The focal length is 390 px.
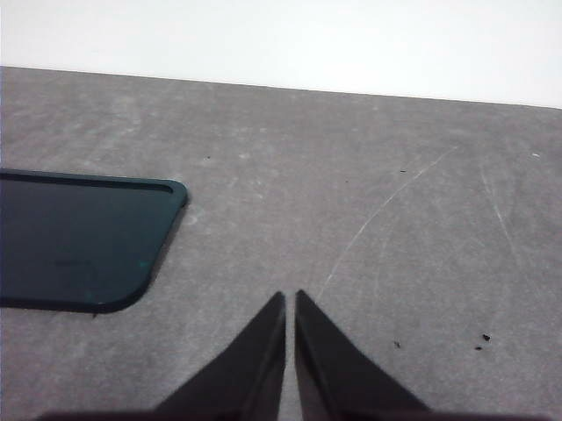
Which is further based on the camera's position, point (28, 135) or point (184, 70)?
point (184, 70)

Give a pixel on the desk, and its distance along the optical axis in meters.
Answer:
(369,175), 0.433 meters

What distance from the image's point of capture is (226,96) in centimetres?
61.6

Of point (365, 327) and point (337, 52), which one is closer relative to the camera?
point (365, 327)

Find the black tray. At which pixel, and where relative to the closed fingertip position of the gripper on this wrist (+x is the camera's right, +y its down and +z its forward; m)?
[75,241], offset (-0.165, -0.005, 0.184)

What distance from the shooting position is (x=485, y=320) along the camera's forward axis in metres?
0.271

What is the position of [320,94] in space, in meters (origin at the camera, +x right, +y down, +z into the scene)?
(0.055, -0.192, 0.660)

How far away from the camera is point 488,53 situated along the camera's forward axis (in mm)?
625

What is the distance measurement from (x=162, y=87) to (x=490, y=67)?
524 mm

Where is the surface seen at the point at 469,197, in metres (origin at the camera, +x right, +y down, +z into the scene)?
(0.186, -0.012, 0.409)

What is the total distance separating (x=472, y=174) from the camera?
1.489 ft

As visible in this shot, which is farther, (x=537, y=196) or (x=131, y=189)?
(x=537, y=196)

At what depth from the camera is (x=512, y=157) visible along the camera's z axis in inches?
19.65

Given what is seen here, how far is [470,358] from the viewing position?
245mm

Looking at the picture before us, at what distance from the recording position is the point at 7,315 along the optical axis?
249 millimetres

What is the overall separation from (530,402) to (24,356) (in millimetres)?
288

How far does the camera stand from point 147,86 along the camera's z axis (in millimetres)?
631

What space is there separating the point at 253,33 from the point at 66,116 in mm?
300

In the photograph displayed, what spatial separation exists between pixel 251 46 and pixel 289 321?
0.506 metres
